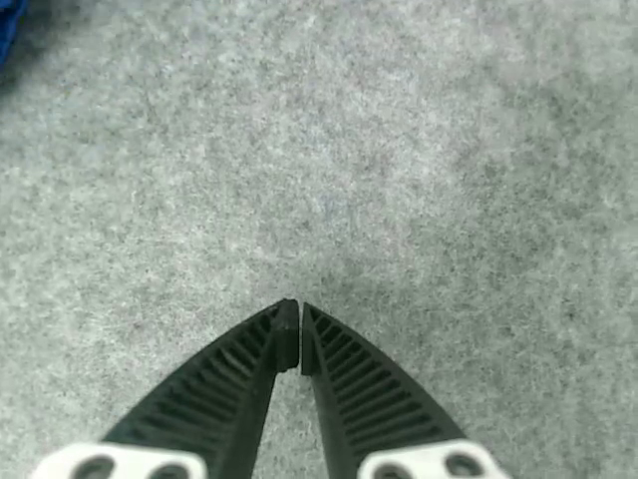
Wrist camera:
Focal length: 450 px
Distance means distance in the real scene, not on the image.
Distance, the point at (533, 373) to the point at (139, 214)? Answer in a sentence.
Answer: The direct distance between the point at (533, 373) and the point at (139, 214) works out to 0.129 m.
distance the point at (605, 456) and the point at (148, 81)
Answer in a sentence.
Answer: From the point at (605, 456) to the point at (148, 81) it is 0.181 m.
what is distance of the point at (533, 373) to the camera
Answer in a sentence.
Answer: Measured from the camera, the point at (533, 373) is 0.135 m away.
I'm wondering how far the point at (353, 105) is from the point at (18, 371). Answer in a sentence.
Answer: Between the point at (18, 371) and the point at (353, 105), the distance is 0.131 m.
